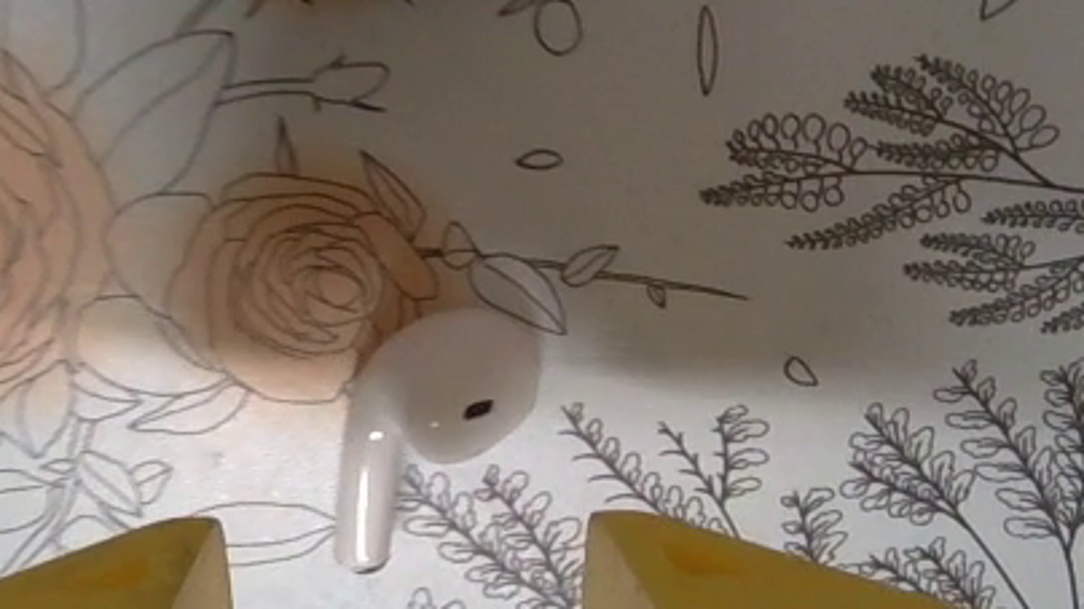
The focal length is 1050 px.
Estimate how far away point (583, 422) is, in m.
0.11
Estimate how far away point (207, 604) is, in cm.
8.6
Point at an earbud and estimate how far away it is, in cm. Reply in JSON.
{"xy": [449, 384], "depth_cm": 11.2}
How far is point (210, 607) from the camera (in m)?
0.09
